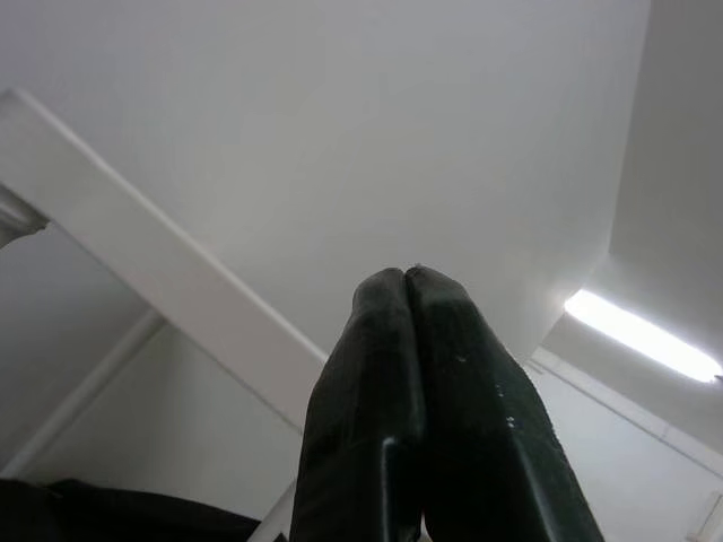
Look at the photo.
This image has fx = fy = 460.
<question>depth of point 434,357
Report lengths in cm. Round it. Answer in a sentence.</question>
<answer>Point 434,357 sits 7cm from the camera.</answer>
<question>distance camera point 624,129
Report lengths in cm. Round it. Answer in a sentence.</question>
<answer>The distance from the camera to point 624,129 is 92cm.</answer>
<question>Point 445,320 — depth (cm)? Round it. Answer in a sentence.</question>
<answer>As far as I can tell, point 445,320 is 7cm from the camera.</answer>
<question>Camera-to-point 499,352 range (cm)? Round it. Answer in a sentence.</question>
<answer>The distance between the lens and point 499,352 is 7cm.</answer>
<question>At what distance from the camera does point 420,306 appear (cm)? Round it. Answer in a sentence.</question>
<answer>Point 420,306 sits 8cm from the camera.</answer>
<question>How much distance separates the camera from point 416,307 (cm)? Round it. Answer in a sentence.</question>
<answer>From where the picture was taken, point 416,307 is about 8cm away.</answer>
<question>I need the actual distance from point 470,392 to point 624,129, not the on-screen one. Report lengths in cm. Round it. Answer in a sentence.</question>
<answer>The segment joining point 470,392 and point 624,129 has a length of 103cm.</answer>
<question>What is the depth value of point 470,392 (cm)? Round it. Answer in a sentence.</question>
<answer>From the viewpoint of this photo, point 470,392 is 6cm away.</answer>
